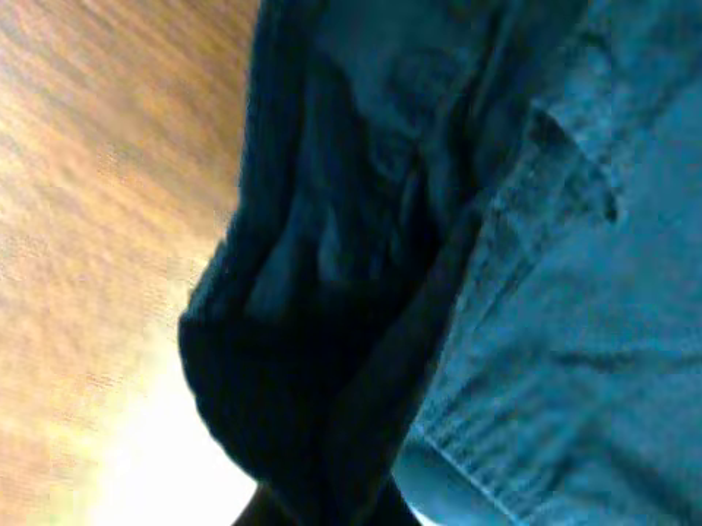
Input: i need the depth for the point at 285,317
Answer in cm. Answer in JSON.
Output: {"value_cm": 10.7}
Input: In this picture, how far from the camera is the point at 613,135 in cm? Answer in JSON.
Output: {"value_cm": 12.2}
Input: Compute the depth of the point at 239,363 in camera coordinates. Answer in cm. Answer in JSON.
Output: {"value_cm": 10.3}
Input: I want to know how far the point at 531,176 is from the camera. Answer in cm. Answer in JSON.
Output: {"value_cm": 11.9}
Input: What depth does the camera see the point at 233,363 at in cm? Answer in JSON.
Output: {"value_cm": 10.3}
